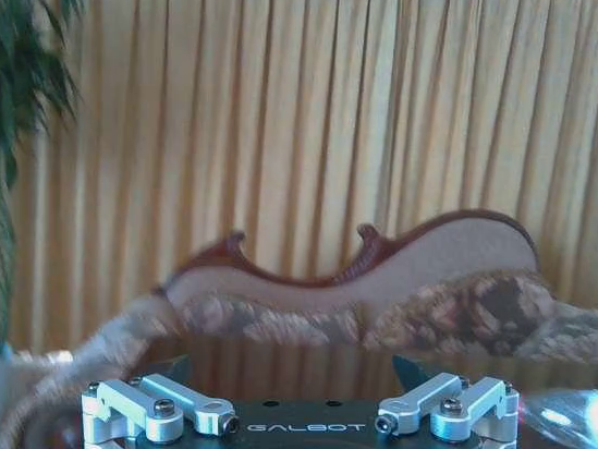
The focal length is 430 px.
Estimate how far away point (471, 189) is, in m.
2.386
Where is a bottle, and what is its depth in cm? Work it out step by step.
Pixel: (574, 415)
Opposite edges: (568, 389), (568, 448)
Size in the image = 448 − 389 = 59 px
True size ≈ 5.8 cm
Distance from the camera = focal length × true size ÷ size in the image = 430 × 5.8 ÷ 59 = 42.3 cm
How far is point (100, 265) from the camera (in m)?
2.293
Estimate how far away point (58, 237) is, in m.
2.244
